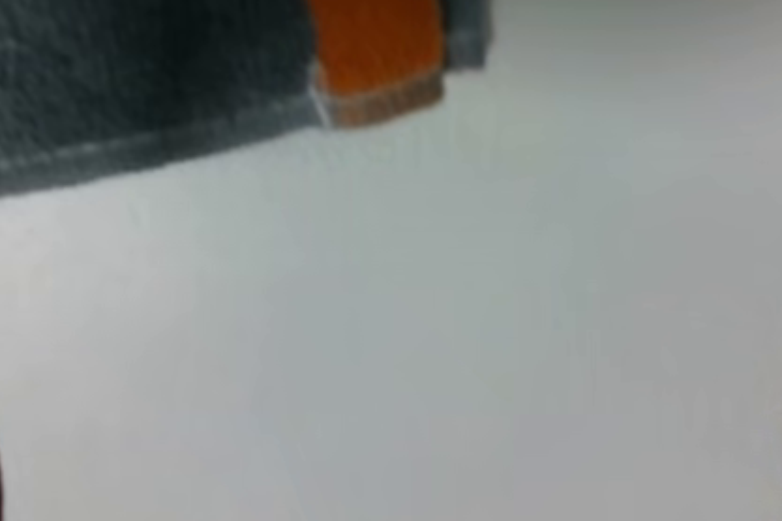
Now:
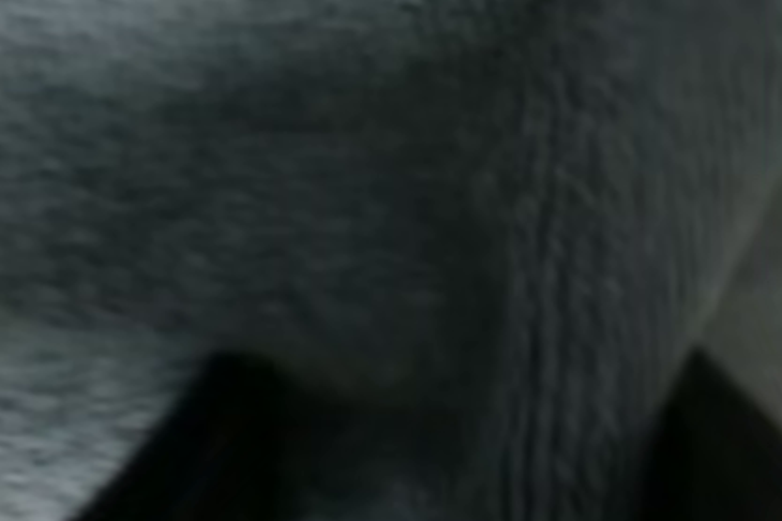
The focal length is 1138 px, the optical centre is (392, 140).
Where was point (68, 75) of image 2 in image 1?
out of view
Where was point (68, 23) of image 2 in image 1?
out of view
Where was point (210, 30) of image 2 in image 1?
out of view
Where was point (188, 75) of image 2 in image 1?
out of view
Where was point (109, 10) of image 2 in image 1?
out of view
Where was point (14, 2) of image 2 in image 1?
out of view
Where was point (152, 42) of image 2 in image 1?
out of view
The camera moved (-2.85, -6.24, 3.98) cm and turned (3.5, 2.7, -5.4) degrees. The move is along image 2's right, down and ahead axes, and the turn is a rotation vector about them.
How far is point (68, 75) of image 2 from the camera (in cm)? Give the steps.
In image 1: out of view, so can't triangulate
Depth by eye ≈ 10.4 cm
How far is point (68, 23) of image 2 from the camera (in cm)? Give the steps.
In image 1: out of view, so can't triangulate
Depth by eye ≈ 10.3 cm
